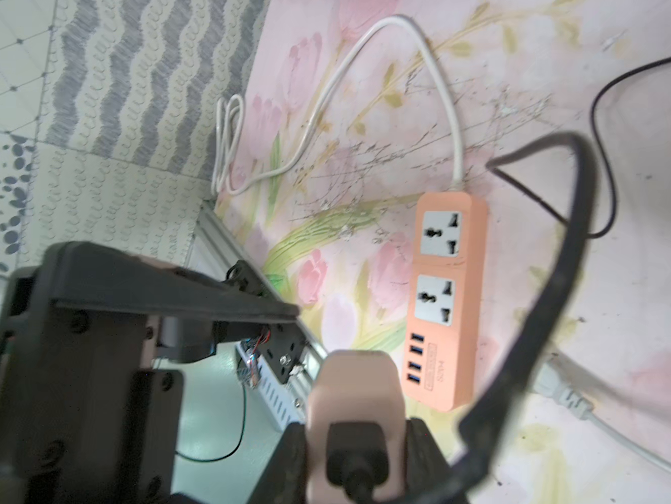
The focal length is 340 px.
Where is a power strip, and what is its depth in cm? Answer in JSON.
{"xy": [452, 215], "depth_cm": 26.9}
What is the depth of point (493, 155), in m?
0.281
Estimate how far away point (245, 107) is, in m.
0.596
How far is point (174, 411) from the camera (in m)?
0.160
